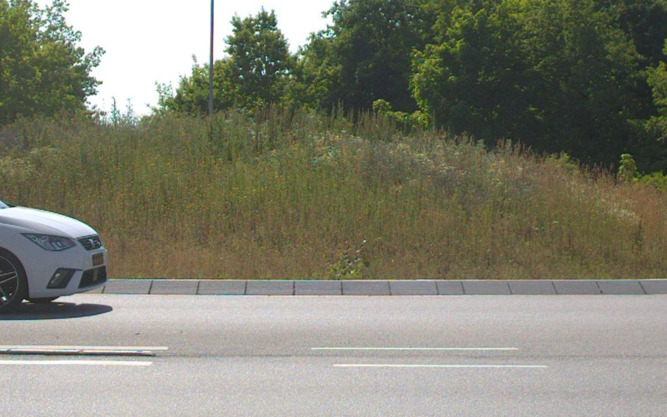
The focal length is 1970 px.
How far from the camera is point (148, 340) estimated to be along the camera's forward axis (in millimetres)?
15470

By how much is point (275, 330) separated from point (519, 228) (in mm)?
11331

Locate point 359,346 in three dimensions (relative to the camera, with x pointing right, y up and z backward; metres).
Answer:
(0.20, -1.06, -15.25)

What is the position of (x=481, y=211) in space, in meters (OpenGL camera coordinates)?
(2.12, -0.04, -28.25)

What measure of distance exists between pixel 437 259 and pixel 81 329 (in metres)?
10.4

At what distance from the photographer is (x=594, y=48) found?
7311 centimetres

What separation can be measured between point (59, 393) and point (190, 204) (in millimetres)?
17552

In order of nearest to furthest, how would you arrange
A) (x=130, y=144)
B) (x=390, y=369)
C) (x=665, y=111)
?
1. (x=390, y=369)
2. (x=130, y=144)
3. (x=665, y=111)

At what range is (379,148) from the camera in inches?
1212

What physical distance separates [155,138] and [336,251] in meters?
7.95

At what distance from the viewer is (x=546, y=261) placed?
26288mm

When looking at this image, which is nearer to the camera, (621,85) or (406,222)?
(406,222)

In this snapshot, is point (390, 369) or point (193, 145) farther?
point (193, 145)

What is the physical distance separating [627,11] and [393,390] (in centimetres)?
6729

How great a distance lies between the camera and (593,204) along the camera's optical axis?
28.8 meters

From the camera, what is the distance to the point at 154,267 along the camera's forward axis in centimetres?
2598

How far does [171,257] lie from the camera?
26.4 m

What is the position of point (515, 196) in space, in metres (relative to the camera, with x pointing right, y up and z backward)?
(2.65, 0.17, -28.62)

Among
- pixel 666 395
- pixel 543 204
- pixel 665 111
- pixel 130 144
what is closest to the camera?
pixel 666 395

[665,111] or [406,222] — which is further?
[665,111]

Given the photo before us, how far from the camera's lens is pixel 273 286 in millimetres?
21184

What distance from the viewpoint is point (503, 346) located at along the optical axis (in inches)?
606

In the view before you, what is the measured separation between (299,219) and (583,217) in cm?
401
